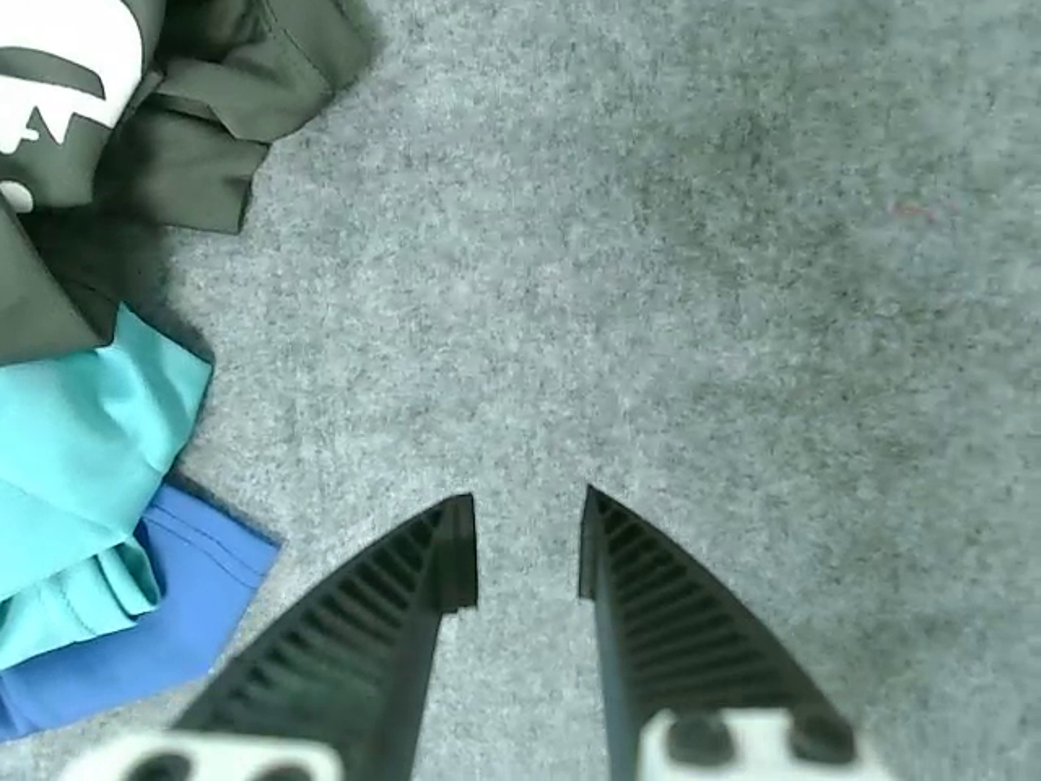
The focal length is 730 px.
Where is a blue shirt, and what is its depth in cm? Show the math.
Pixel: (113, 651)
Endpoints: (56, 726), (236, 519)
Size in the image = √((236 − 56)² + (726 − 519)²) = 274 px
Real size ≈ 9.0 cm
Distance from the camera = focal length × real size ÷ size in the image = 730 × 9.0 ÷ 274 = 24.0 cm
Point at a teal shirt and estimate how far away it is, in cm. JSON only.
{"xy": [88, 472], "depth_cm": 21.7}
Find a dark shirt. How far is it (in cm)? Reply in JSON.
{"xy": [196, 98], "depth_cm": 20.1}
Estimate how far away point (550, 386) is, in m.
0.235
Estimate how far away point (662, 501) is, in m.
0.241
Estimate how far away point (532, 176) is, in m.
0.224
